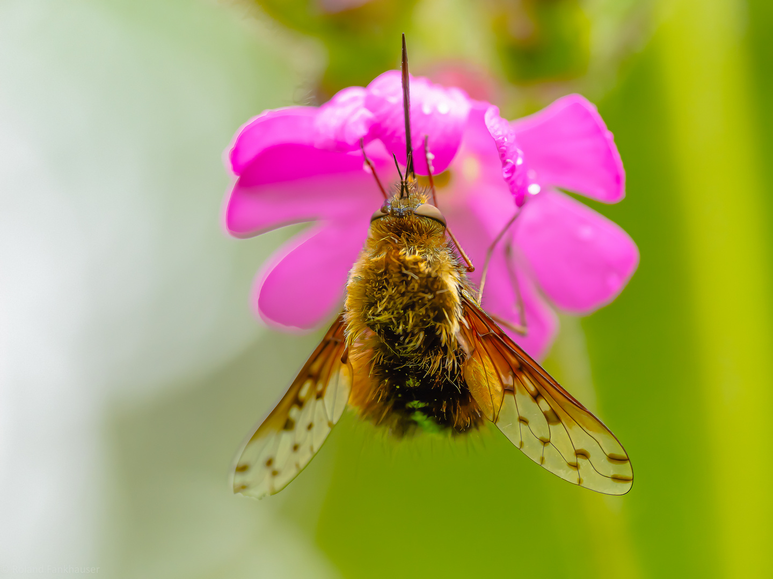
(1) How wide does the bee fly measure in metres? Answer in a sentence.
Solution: The physical width of the bee fly comes out to 0.021 m.
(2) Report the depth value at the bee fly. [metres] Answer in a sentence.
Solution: The image puts the bee fly at a depth of 0.048 m.
